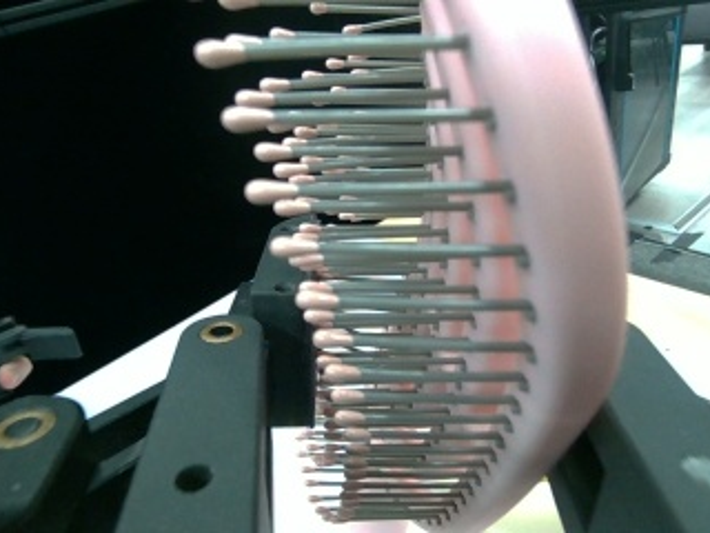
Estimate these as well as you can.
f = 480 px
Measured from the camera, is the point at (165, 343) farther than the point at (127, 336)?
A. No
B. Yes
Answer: A. No
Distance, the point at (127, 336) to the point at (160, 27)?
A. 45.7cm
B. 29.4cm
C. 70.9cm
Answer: C. 70.9cm
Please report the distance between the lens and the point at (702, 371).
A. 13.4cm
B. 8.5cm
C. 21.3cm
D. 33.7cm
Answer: D. 33.7cm
